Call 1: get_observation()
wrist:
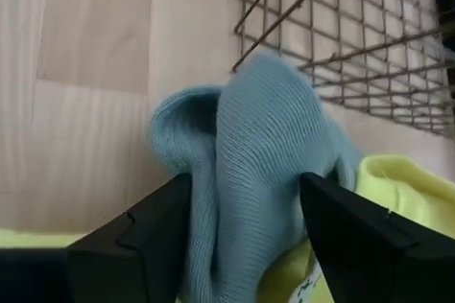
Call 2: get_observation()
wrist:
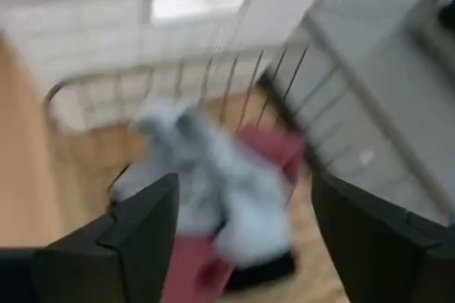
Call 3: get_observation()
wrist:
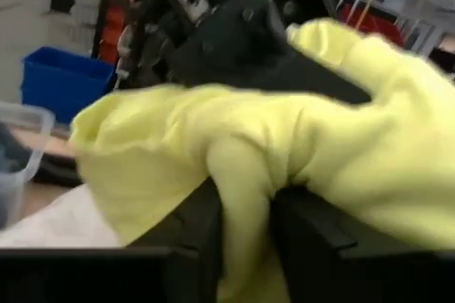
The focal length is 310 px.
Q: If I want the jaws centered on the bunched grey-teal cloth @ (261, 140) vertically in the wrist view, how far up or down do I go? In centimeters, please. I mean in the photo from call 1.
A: up by 2.1 cm
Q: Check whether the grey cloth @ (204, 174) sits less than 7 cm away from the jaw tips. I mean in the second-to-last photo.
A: nope
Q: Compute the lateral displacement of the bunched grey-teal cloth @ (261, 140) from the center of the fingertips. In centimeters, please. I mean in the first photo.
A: right by 0.4 cm
